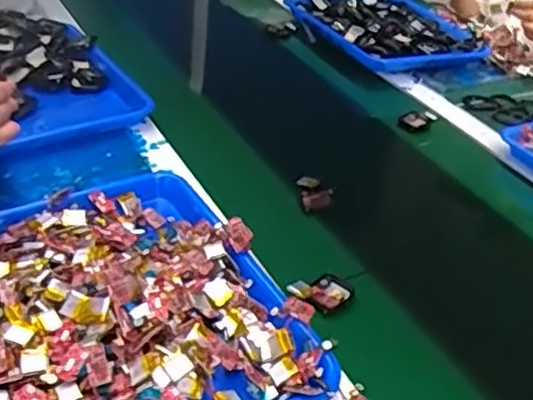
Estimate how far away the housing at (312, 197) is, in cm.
80.6
